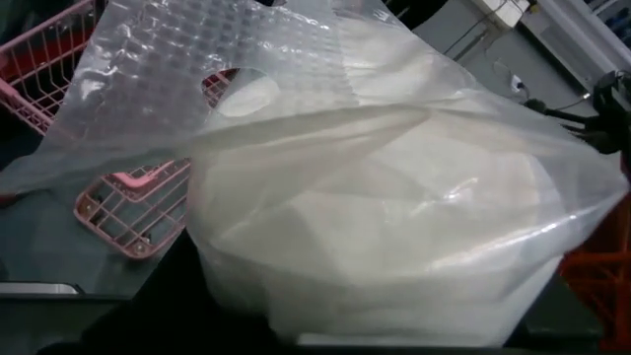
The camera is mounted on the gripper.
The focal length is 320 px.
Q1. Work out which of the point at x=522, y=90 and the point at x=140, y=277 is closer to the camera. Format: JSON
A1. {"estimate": "point at x=140, y=277"}

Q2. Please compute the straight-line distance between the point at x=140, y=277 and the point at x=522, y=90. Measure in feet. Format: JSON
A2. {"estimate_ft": 8.7}

